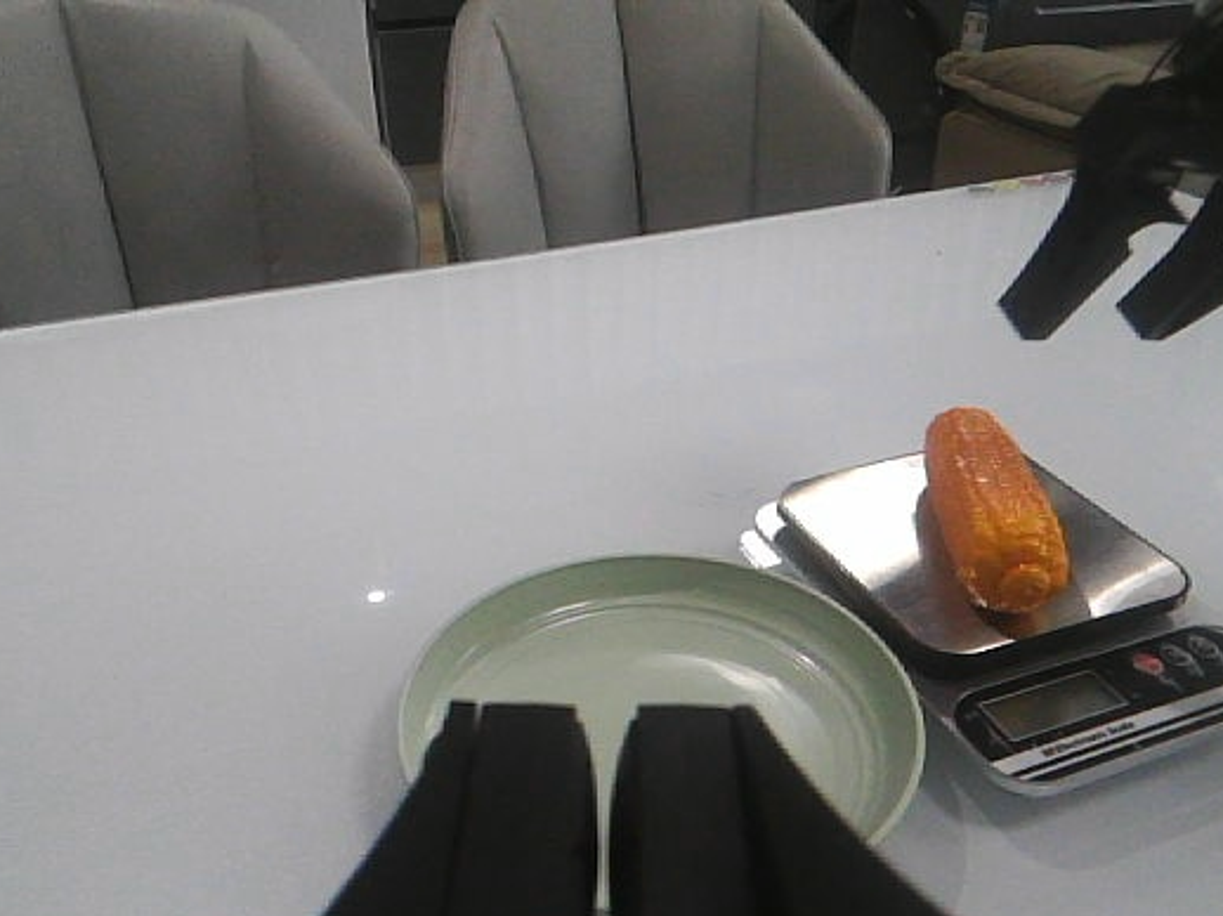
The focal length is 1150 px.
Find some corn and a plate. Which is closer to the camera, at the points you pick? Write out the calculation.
Corn: pixel (999, 530), depth ≈ 45.4 cm
Plate: pixel (607, 636), depth ≈ 50.6 cm
Compare the depths: 45.4 < 50.6
Answer: corn
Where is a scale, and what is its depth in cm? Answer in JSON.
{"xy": [1068, 695], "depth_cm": 45.1}
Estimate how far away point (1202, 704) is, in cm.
44.7
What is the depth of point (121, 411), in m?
0.714
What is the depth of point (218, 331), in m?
0.816
